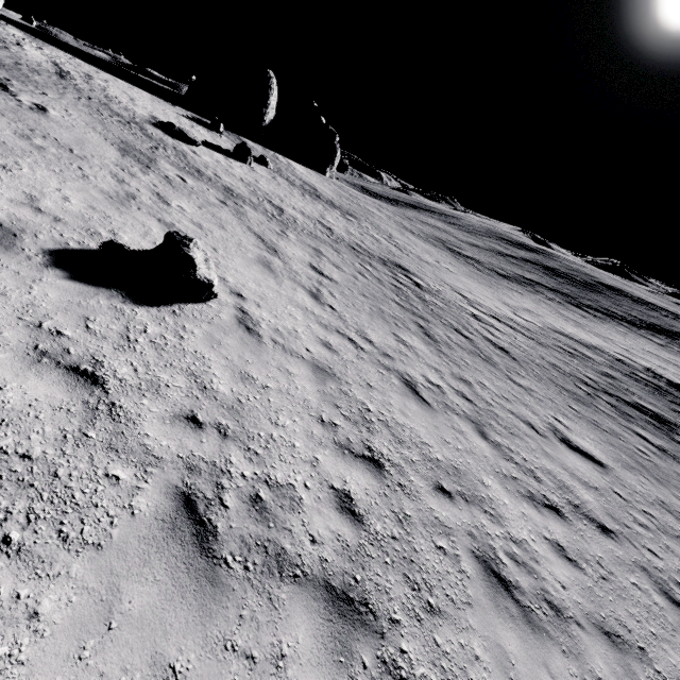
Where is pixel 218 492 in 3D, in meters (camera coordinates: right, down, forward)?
(-1.37, 1.72, 3.83)

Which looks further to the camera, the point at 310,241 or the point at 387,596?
the point at 310,241

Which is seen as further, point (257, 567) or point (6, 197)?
point (6, 197)

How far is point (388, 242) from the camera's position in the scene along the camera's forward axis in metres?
27.5

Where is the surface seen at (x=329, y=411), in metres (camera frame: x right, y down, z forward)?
(-0.18, 1.28, 6.05)

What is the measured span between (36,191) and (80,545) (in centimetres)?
776

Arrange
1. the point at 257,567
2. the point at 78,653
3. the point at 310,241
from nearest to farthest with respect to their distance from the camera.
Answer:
the point at 78,653 → the point at 257,567 → the point at 310,241

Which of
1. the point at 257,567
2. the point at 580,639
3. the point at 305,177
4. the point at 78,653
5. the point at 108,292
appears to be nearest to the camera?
the point at 78,653

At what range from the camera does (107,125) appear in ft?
46.3

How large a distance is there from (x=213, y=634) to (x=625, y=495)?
32.9 feet

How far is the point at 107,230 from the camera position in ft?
24.3

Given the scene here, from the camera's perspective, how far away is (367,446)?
573 cm

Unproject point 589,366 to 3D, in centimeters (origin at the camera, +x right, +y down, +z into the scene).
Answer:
(1365, 143, 1862)

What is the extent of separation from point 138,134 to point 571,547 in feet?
69.0

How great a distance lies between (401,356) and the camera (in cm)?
959

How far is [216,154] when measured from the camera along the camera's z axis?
21.8 metres

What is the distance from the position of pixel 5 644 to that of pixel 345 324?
815 cm

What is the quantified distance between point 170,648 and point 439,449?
17.0 ft

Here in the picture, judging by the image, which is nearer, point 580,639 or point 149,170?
point 580,639

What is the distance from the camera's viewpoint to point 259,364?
20.2 feet

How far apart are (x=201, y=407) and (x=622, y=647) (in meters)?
6.72

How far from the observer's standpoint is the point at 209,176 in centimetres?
1634

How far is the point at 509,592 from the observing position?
15.1 feet
